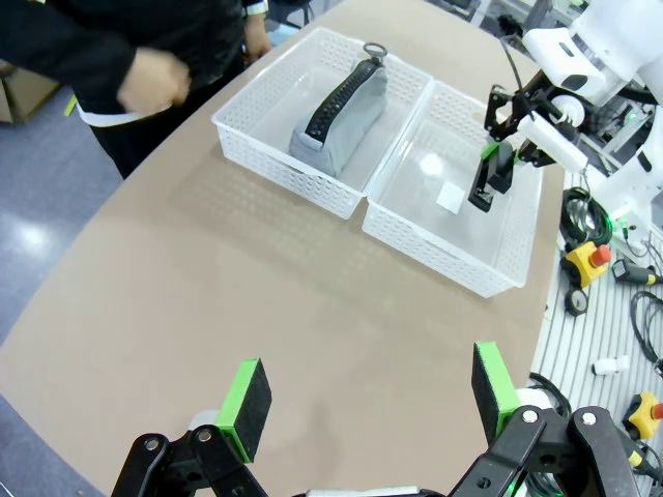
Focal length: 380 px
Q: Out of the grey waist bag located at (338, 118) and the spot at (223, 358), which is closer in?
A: Comparing the grey waist bag located at (338, 118) and the spot at (223, 358), the smaller distance from the camera belongs to the spot at (223, 358).
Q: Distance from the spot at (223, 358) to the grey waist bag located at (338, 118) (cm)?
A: Measured in 3D, the distance from the grey waist bag located at (338, 118) to the spot at (223, 358) is 32.1cm.
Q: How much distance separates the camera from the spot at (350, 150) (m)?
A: The estimated depth of the spot at (350, 150) from the camera is 0.523m.
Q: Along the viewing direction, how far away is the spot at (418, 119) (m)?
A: Seen from the camera, the spot at (418, 119) lies at a depth of 0.544m.
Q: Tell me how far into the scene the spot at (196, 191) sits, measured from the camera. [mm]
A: From where the picture was taken, the spot at (196, 191) is about 464mm away.
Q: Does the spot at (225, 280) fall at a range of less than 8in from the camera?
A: Nope
